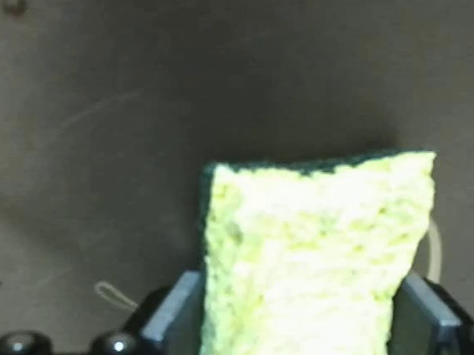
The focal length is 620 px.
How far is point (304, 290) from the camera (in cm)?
14.2
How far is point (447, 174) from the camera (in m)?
0.15
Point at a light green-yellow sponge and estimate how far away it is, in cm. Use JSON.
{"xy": [315, 234], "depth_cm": 13.6}
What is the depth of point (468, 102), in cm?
14.5
